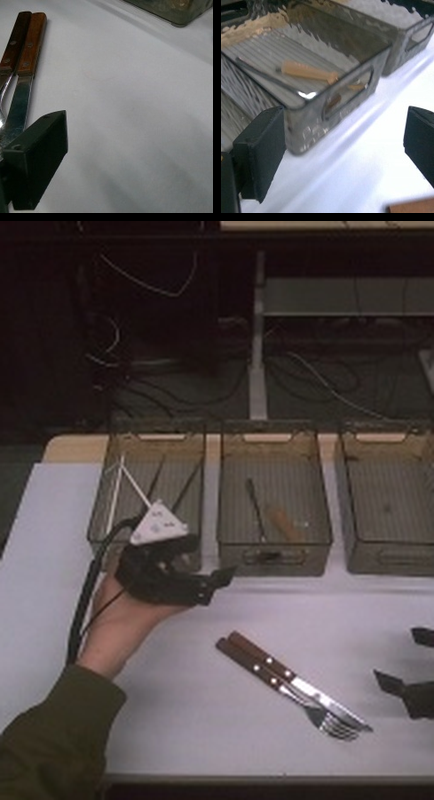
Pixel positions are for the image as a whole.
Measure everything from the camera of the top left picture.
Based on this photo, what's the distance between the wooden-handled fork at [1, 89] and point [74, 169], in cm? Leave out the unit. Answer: 9.8
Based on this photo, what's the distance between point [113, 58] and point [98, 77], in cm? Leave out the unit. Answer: 2.8
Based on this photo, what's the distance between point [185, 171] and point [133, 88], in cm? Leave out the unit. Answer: 7.6
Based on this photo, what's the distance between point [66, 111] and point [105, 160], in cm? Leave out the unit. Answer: 5.1
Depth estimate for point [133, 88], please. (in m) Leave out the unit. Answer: 0.160
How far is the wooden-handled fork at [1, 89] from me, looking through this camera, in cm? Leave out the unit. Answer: 17.0
